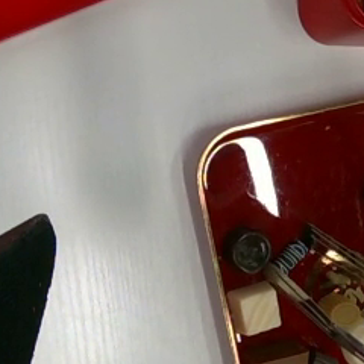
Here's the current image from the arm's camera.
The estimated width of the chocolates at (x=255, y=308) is 2.9 centimetres.
